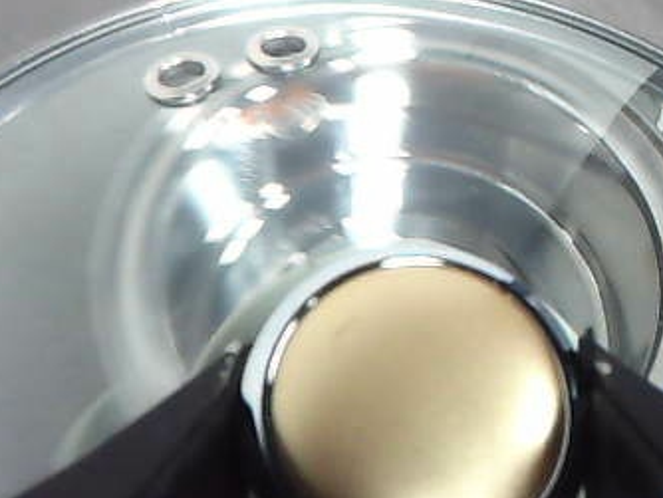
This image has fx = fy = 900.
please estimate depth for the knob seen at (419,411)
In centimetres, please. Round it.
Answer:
11 centimetres
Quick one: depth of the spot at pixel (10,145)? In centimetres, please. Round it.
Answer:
20 centimetres
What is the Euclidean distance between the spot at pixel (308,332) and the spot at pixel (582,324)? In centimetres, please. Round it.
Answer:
11 centimetres
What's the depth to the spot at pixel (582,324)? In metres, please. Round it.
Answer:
0.20 metres
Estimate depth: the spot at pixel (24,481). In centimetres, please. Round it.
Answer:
39 centimetres
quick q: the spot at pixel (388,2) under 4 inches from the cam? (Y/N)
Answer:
N
